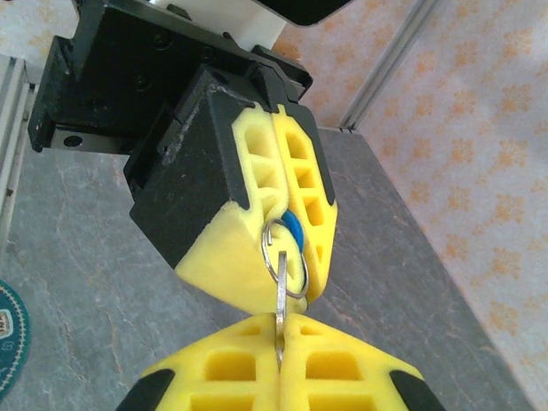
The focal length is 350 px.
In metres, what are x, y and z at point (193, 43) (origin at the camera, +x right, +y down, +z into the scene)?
(-0.024, -0.049, 0.104)

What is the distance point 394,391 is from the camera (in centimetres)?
5.9

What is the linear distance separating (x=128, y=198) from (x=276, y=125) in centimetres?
44.7

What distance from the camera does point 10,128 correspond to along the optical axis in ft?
1.685

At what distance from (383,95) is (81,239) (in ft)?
2.390

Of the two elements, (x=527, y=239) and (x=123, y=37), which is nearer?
(x=123, y=37)

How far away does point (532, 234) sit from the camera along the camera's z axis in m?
0.553

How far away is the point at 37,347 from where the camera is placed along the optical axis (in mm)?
355

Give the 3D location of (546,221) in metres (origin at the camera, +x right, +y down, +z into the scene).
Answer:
(0.431, 0.025, 0.536)

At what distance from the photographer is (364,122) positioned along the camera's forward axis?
0.907 m

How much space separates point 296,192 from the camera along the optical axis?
0.113m

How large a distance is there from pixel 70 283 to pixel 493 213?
665 mm

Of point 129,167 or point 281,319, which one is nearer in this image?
point 281,319

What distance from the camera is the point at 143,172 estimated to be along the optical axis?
13.8 cm

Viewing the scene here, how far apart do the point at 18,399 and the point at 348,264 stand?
454mm

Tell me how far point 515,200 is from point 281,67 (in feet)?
1.945

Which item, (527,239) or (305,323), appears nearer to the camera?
(305,323)

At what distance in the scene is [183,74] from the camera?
11.2 centimetres

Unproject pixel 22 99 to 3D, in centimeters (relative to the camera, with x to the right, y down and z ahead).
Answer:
(-40.4, -17.0, 55.8)

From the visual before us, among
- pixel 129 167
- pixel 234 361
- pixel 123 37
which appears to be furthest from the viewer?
pixel 129 167

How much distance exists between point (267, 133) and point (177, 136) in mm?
28

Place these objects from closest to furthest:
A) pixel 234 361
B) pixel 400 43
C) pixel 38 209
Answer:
pixel 234 361, pixel 38 209, pixel 400 43

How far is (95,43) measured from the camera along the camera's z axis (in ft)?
0.302
